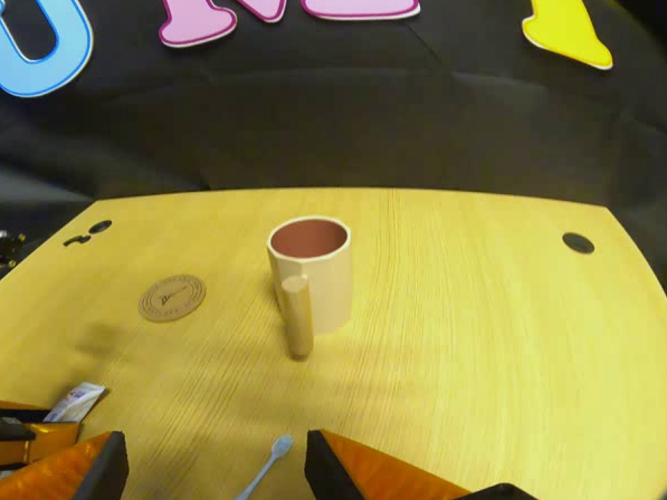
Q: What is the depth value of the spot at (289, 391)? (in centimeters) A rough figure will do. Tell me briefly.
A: Seen from the camera, the spot at (289, 391) lies at a depth of 28cm.
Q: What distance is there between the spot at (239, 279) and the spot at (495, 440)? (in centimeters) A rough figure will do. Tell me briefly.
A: Between the spot at (239, 279) and the spot at (495, 440), the distance is 35cm.
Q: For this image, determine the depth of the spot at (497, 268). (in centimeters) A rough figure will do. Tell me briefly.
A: In camera coordinates, the spot at (497, 268) has a depth of 40cm.
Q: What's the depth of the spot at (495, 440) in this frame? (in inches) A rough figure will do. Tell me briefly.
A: The spot at (495, 440) lies at roughly 9in from the camera.
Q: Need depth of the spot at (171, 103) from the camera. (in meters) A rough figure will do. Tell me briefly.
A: The spot at (171, 103) has a depth from the camera of 0.49m.
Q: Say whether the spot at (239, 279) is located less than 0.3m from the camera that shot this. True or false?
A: False
